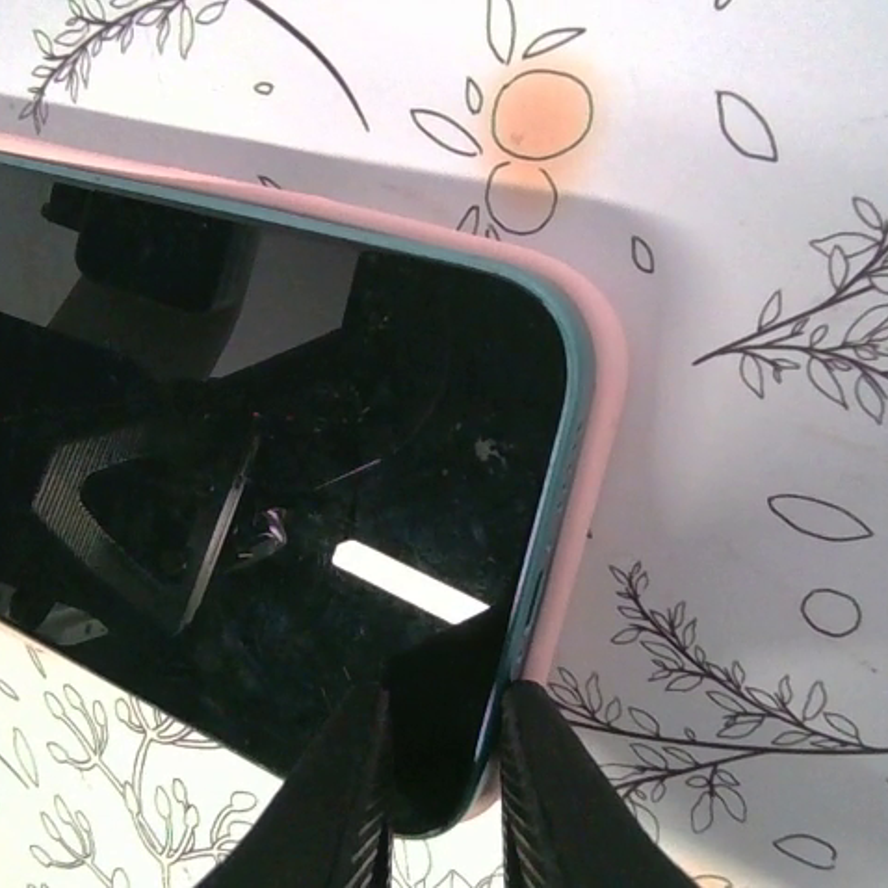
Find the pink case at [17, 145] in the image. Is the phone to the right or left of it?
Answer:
right
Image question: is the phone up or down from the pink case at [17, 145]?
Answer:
down
